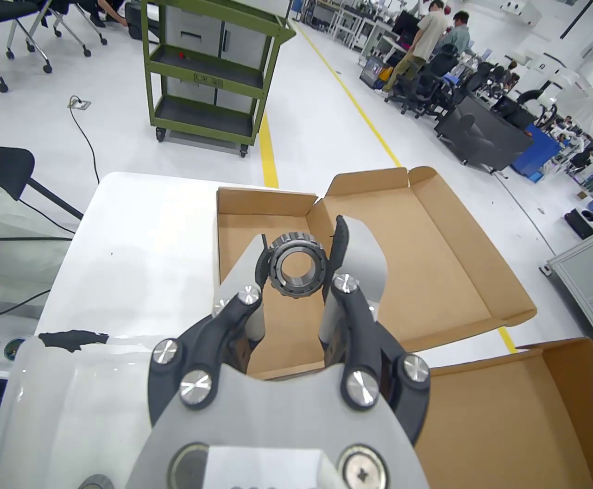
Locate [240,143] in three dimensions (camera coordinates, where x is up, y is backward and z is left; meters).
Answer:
(0.610, -1.458, 0.332)

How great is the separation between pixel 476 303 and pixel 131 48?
3141mm

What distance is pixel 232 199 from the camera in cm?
43.7

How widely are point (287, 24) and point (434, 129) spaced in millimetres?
2920

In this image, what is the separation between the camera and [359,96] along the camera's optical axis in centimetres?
305.9

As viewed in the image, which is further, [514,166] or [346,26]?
[346,26]

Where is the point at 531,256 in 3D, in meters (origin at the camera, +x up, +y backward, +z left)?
(-0.223, -2.174, -2.583)

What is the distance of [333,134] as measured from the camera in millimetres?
2127

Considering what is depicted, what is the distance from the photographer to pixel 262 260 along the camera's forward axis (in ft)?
0.360

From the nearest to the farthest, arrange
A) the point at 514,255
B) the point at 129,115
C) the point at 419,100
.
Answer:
the point at 129,115, the point at 514,255, the point at 419,100

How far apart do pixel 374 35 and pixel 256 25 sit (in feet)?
13.910

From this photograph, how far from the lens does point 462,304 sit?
347 mm

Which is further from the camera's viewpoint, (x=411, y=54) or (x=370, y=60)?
(x=370, y=60)

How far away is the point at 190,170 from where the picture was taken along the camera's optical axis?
132.2cm

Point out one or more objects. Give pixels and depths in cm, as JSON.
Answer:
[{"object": "cardboard box", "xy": [273, 203], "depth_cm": 46.8}, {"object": "roller bearing", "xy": [295, 245], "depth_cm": 11.9}]

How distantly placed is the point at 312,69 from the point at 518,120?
286.2 centimetres

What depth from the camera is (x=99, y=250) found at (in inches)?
13.99

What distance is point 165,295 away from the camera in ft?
1.132
